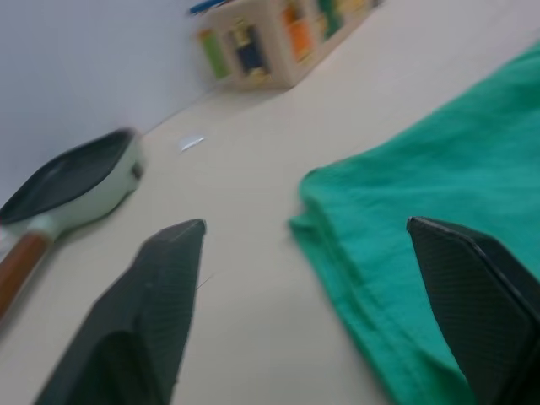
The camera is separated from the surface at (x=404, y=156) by 9.4 inches.
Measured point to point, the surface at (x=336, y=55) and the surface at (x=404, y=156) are 14.5 inches apart.
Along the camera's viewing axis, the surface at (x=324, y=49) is 21.1 inches out.
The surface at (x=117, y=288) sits 2.5 inches from the camera.
